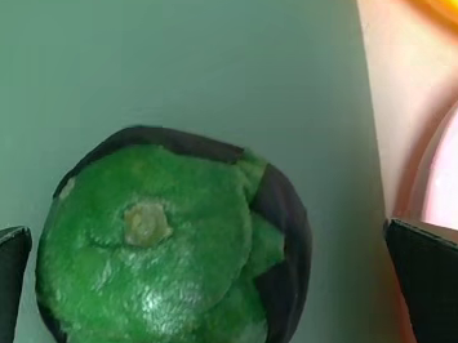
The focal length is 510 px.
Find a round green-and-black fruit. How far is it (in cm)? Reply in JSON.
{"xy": [176, 257], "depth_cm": 9.1}
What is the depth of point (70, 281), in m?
0.093
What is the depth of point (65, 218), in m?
0.097
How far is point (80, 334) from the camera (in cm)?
9.3
